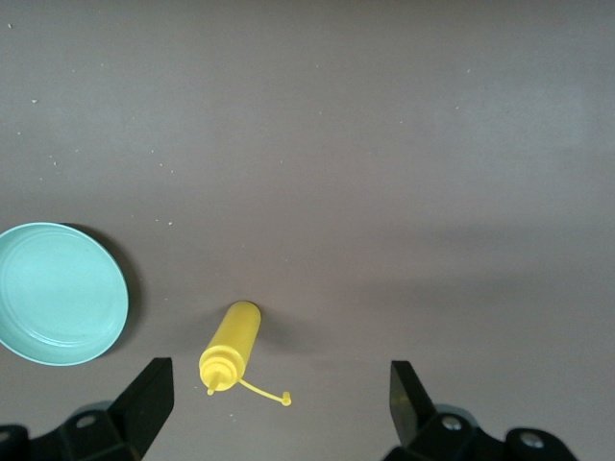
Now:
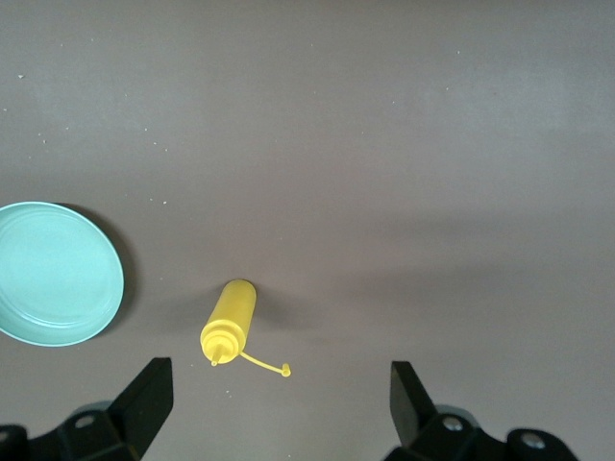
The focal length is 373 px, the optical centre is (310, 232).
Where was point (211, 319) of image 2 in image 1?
[211, 344]
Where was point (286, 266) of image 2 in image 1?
[292, 288]
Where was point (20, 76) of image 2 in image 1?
[34, 101]
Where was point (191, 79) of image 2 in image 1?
[197, 101]
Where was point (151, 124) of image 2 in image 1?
[157, 146]
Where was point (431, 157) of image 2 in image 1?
[441, 177]
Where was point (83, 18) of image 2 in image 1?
[94, 45]
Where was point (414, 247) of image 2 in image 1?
[424, 270]
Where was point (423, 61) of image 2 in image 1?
[431, 81]
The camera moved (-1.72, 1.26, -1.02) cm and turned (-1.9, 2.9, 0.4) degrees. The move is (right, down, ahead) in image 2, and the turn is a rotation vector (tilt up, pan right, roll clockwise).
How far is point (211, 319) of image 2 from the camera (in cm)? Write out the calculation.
Same point in image 1: (211, 344)
Lens distortion: small
Without the rotation = (211, 344) rotated by (1.9, -2.9, -0.4) degrees = (192, 333)
Disparity in x = 192 - 211 = -19 px
Pixels from centre = 192 - 310 = -118 px
Depth = (focal length * move right - pixels from centre * move ahead) / disparity = (373 * (-1.72) - (-118) * (-1.02)) / (-19) = (-641.56 - 120.36) / (-19) = -761.92 / (-19) = 40.1 cm
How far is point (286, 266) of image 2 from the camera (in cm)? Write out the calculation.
Same point in image 1: (292, 288)
Lens distortion: small
Without the rotation = (292, 288) rotated by (1.9, -2.9, -0.4) degrees = (273, 276)
Disparity in x = 273 - 286 = -13 px
Pixels from centre = 273 - 310 = -37 px
Depth = (focal length * move right - pixels from centre * move ahead) / disparity = (373 * (-1.72) - (-37) * (-1.02)) / (-13) = (-641.56 - 37.74) / (-13) = -679.3 / (-13) = 52.3 cm
